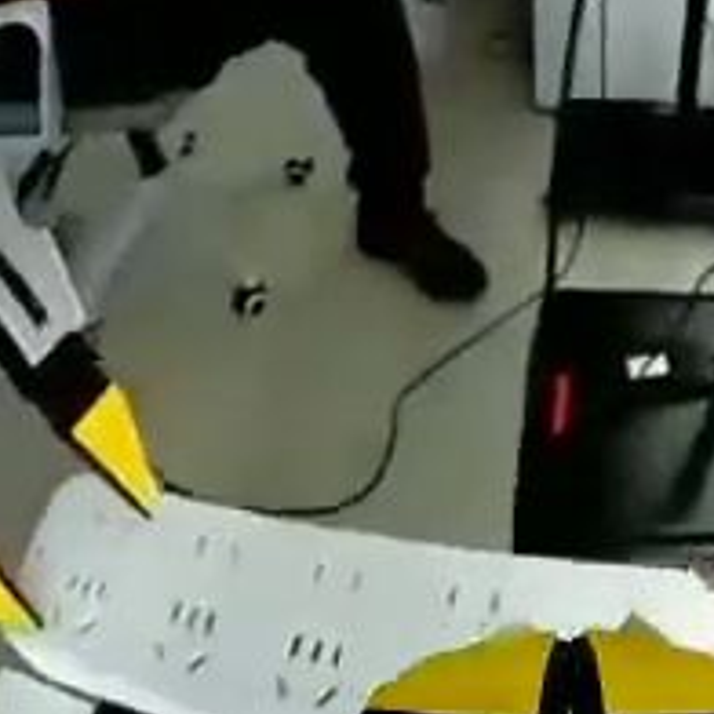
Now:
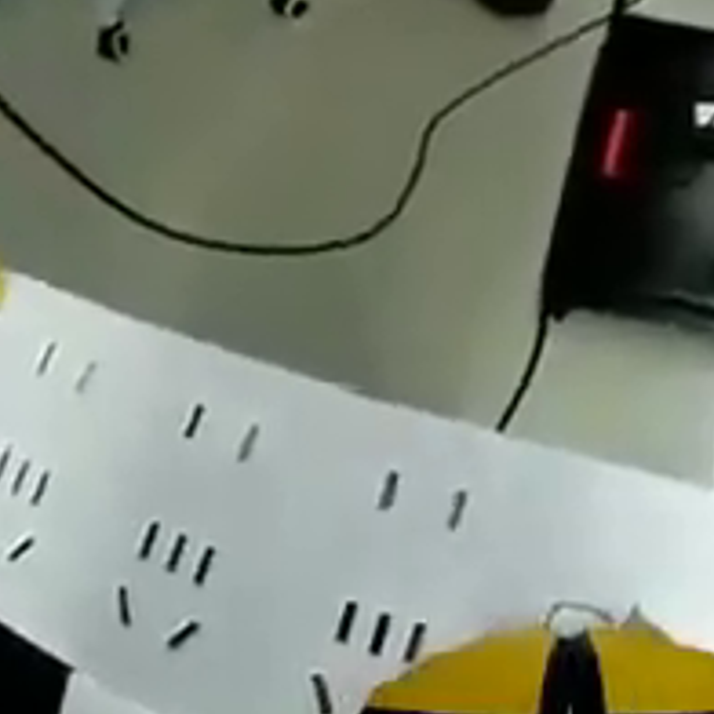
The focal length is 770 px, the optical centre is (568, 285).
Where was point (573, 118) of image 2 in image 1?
[520, 389]
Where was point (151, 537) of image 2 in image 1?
[297, 643]
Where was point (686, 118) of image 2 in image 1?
[621, 372]
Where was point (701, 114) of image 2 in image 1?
[633, 366]
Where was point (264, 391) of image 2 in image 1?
[362, 549]
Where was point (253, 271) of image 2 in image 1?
hidden
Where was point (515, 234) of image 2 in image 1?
[481, 499]
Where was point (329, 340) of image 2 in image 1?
hidden
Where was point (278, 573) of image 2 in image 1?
[387, 650]
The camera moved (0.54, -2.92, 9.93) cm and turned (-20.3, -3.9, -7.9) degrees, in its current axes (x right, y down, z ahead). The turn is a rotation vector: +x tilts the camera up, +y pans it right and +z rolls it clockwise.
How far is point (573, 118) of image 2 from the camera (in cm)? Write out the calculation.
In image 1: (520, 389)
Lens distortion: small
Without the rotation = (520, 389) rotated by (20.3, 3.9, 7.9) degrees = (578, 110)
Shift in y = 110 − 118 = -8 px, too small to triangulate
Depth by eye ≈ 108.2 cm
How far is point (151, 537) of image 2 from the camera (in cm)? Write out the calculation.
In image 1: (297, 643)
Lens distortion: too large to triangulate
Depth by eye ≈ 12.3 cm
